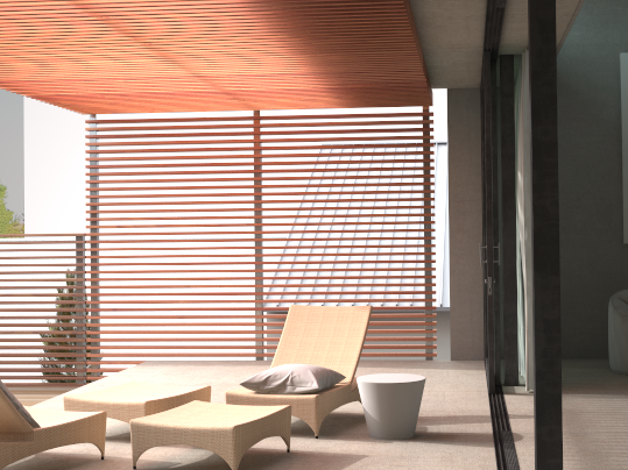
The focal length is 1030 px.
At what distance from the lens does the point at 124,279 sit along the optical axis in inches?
463

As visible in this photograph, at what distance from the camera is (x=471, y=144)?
11115 mm

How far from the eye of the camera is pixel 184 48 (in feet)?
25.4

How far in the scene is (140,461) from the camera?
6.41m

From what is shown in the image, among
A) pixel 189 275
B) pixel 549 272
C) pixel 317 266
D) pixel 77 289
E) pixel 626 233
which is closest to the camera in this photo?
pixel 549 272

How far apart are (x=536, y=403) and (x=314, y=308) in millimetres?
3561

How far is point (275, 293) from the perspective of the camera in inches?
453

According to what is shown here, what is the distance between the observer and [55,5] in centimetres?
626

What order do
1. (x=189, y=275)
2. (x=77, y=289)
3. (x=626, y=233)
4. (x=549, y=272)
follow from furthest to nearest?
(x=189, y=275), (x=77, y=289), (x=626, y=233), (x=549, y=272)

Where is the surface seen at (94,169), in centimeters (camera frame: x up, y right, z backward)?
(75, -248, -1185)

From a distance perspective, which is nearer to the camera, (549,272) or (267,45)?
(549,272)

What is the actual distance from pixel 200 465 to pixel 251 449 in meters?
0.52

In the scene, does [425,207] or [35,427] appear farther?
[425,207]

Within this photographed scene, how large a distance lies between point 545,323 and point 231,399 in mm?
3064

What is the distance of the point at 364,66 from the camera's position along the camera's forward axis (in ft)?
28.0

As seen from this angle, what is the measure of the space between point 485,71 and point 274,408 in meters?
3.67

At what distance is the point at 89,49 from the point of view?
7734mm

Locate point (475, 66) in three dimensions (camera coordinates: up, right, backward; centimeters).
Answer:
(161, 155, -972)

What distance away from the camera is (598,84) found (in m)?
10.9

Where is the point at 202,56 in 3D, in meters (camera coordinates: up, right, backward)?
(1.40, -0.87, -8.07)

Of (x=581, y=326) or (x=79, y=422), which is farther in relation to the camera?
(x=581, y=326)

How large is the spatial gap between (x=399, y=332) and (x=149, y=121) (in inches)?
145

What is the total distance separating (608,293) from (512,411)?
361 cm
